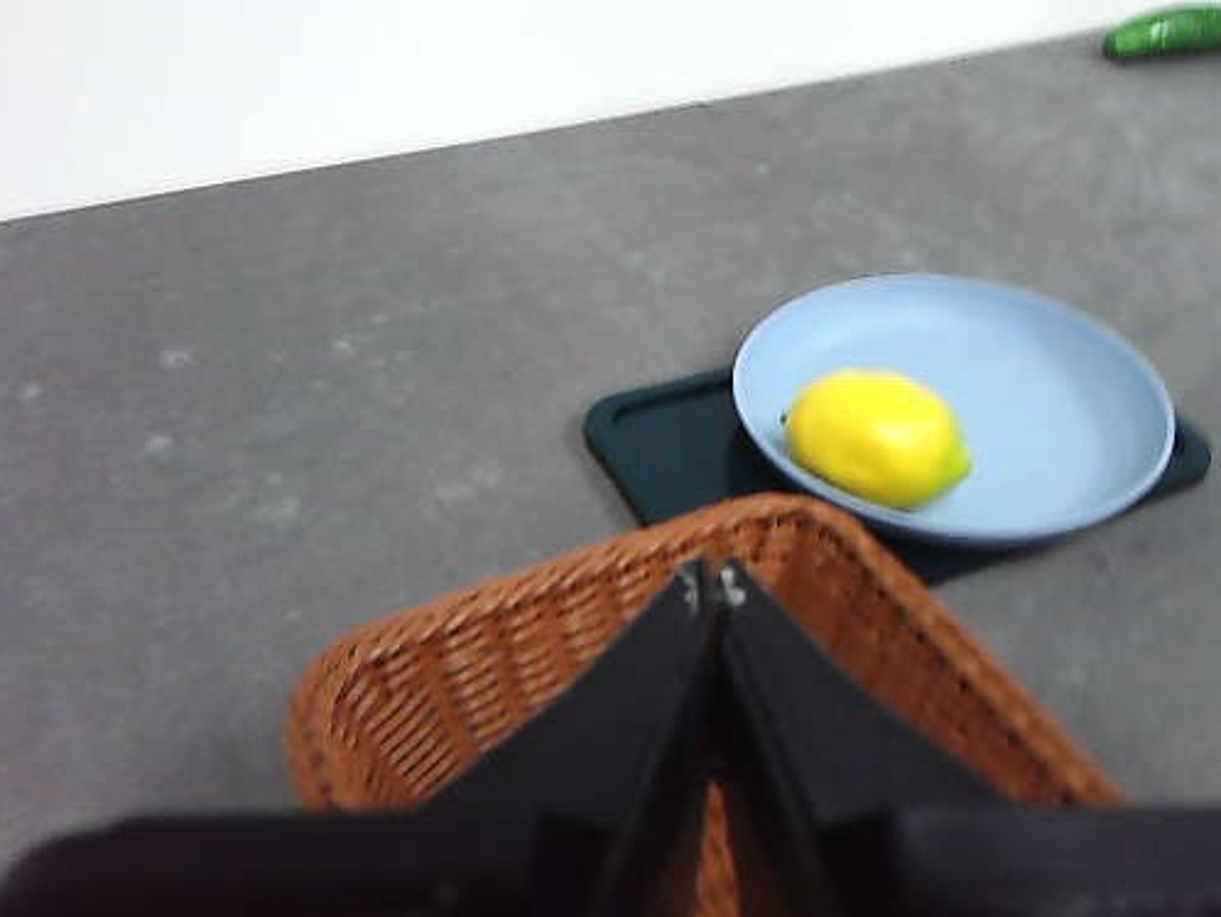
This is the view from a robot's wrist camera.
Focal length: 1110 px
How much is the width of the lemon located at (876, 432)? About 55mm.
